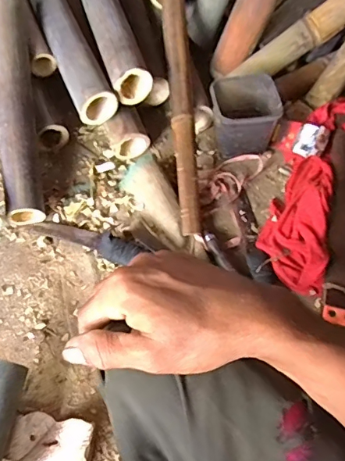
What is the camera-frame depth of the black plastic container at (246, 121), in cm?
89.4
